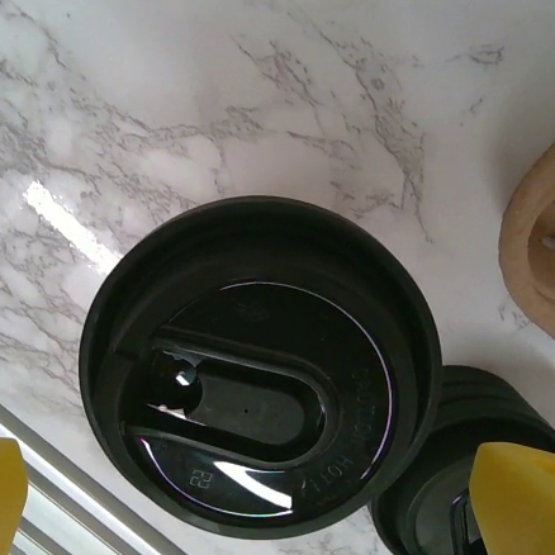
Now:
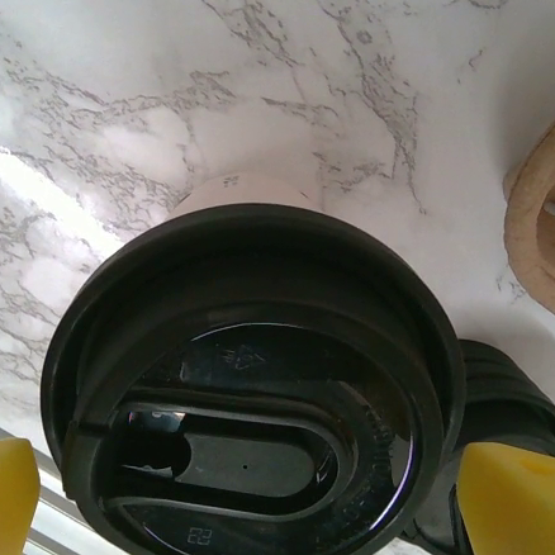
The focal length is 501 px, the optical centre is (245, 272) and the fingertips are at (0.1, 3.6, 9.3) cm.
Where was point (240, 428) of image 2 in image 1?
[246, 374]
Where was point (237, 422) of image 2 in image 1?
[244, 368]
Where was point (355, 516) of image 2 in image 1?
[338, 474]
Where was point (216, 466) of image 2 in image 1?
[221, 408]
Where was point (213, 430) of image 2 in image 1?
[223, 373]
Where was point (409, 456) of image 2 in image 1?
[388, 419]
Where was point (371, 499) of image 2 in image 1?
[354, 459]
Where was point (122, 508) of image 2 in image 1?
[138, 439]
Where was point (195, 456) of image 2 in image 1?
[205, 396]
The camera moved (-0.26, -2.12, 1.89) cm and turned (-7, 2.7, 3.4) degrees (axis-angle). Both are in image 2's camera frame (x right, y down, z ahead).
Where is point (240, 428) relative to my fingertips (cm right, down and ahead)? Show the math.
Same point in image 1: (246, 374)
Lens distortion: small
Without the rotation = (246, 374) rotated by (7, -2.7, -3.4) degrees = (227, 312)
Parallax in y = 312 - 428 = -116 px
Pixels from centre = 312 - 272 = 40 px
Depth = (focal length · move down - pixels from centre · move ahead) / parallax = (501 · (-2.12) - 40 · 1.89) / (-116) = (-1062.12 - 75.6) / (-116) = -1137.72 / (-116) = 9.8 cm
Right of the camera = (x - centre x) · depth / focal length = (240 - 245) · 9.8 / 501 = -0.1 cm
Down from the camera = (y - centre y) · depth / focal length = (428 - 272) · 9.8 / 501 = 3.1 cm
From the fingertips = (right, down, depth) - fingertips = (-0.1, 3.1, 9.8) - (0.1, 3.6, 9.3) = (-0.2, -0.5, 0.5) cm
Between the fingers? maybe
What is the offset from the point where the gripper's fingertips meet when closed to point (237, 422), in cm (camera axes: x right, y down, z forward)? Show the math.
Same point in image 1: (244, 368)
Lens distortion: small
Without the rotation = (244, 368) rotated by (7, -2.7, -3.4) degrees = (224, 306)
Parallax in y = 306 - 422 = -116 px
Pixels from centre = 306 - 272 = 34 px
Depth = (focal length · move down - pixels from centre · move ahead) / parallax = (501 · (-2.12) - 34 · 1.89) / (-116) = (-1062.12 - 64.26) / (-116) = -1126.38 / (-116) = 9.7 cm
Right of the camera = (x - centre x) · depth / focal length = (237 - 245) · 9.7 / 501 = -0.2 cm
Down from the camera = (y - centre y) · depth / focal length = (422 - 272) · 9.7 / 501 = 2.9 cm
From the fingertips = (right, down, depth) - fingertips = (-0.2, 2.9, 9.7) - (0.1, 3.6, 9.3) = (-0.3, -0.7, 0.4) cm
Between the fingers? maybe
